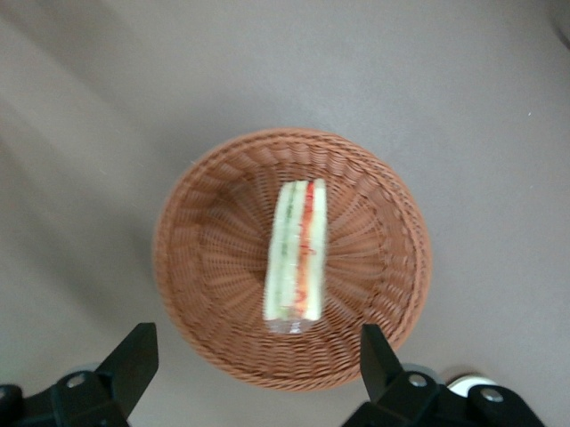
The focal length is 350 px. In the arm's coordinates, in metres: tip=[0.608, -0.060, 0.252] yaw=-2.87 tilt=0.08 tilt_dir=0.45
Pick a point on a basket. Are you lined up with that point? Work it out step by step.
Basket: at (205, 268)
Going straight down, the gripper lands at: (286, 243)
Gap right in the image ≈ -0.104 m
Gap up in the image ≈ -0.051 m
Image right, in the arm's axes = (cos(yaw), sin(yaw)) = (cos(-2.87), sin(-2.87)) = (-0.963, -0.268)
Image up, in the arm's axes = (-sin(yaw), cos(yaw)) = (0.268, -0.963)
Move = gap right * image right + gap up * image up = -0.104 * (-0.963, -0.268) + (-0.051) * (0.268, -0.963) = (0.086, 0.077) m
Goal = tip + move = (0.608, -0.060) + (0.086, 0.077) = (0.694, 0.017) m
Length of the move = sqrt(0.086^2 + 0.077^2) = 0.115 m
Lined up (within 0.02 m)? 0.115 >= 0.02, so no
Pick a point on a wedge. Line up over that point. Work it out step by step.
Wedge: at (297, 258)
Going straight down, the gripper lands at: (286, 243)
Gap right in the image ≈ 0.010 m
Gap up in the image ≈ -0.011 m
Image right, in the arm's axes = (cos(yaw), sin(yaw)) = (cos(-2.87), sin(-2.87)) = (-0.963, -0.268)
Image up, in the arm's axes = (-sin(yaw), cos(yaw)) = (0.268, -0.963)
Move = gap right * image right + gap up * image up = 0.010 * (-0.963, -0.268) + (-0.011) * (0.268, -0.963) = (-0.013, 0.008) m
Goal = tip + move = (0.608, -0.060) + (-0.013, 0.008) = (0.595, -0.052) m
Length of the move = sqrt((-0.013)^2 + 0.008^2) = 0.015 m
Already lined up (within 0.02 m)? 0.015 < 0.02, so yes
